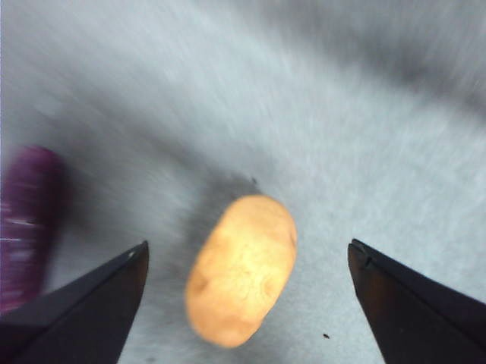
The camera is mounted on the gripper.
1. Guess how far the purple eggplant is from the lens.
approximately 23 cm
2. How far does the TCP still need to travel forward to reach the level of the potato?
approximately 5 cm
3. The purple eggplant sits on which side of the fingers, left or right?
left
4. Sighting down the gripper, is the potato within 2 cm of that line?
no
